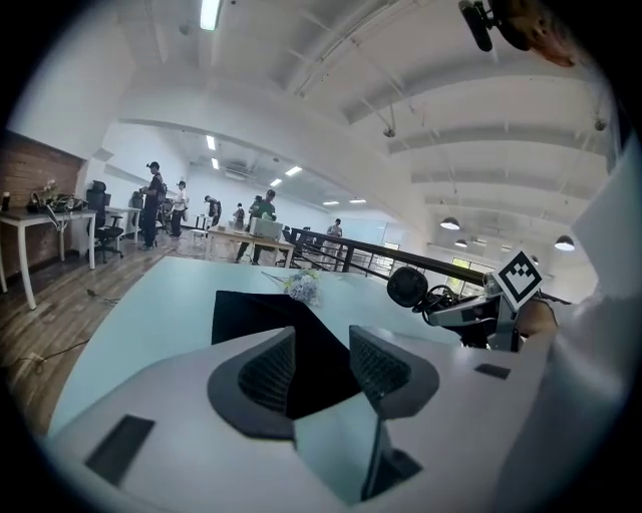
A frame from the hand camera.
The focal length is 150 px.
From the camera, how far is the bag at (257, 315)? approximately 318 mm
Q: distance between the bag at (257, 315) and the spot at (407, 285)? approximately 320 mm
Under 1000 mm from the camera, the spot at (319, 132)? no
Given the spot at (223, 258) and the spot at (407, 285), return the one closer to the camera. the spot at (407, 285)
What's the straight distance from the spot at (271, 230) over to the spot at (319, 132)? approximately 2112 mm
please estimate depth for the spot at (217, 296) approximately 337 mm
The spot at (209, 271) or the spot at (271, 230): which one is nearer the camera? the spot at (209, 271)
